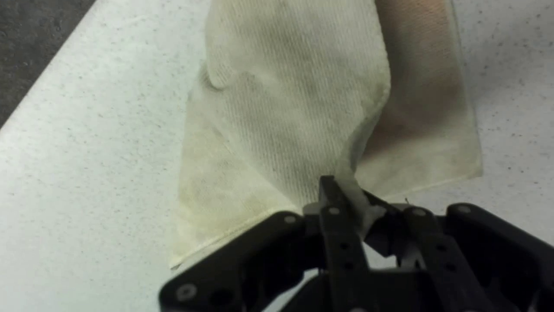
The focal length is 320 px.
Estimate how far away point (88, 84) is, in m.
0.226
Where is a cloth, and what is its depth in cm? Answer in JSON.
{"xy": [289, 96], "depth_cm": 19.5}
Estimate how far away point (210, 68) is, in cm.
20.5
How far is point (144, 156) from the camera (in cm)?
25.4
